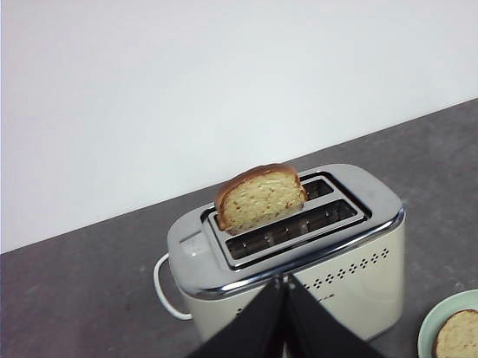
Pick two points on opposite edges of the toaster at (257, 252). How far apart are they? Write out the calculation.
True size ~ 25.6 cm
Edge pixels: (165, 253), (403, 251)
Apparent size = sqrt((403 - 165)**2 + (253 - 251)**2) = 238 px
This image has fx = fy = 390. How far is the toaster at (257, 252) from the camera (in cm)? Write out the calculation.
Depth = focal length * true size / apparent size = 390 * 25.6 / 238 = 41.9 cm
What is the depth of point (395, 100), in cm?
95.0
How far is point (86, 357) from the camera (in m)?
0.546
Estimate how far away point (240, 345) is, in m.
0.085
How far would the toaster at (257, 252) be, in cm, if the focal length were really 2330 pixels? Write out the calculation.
Depth = focal length * true size / apparent size = 2330 * 25.6 / 238 = 250.6 cm
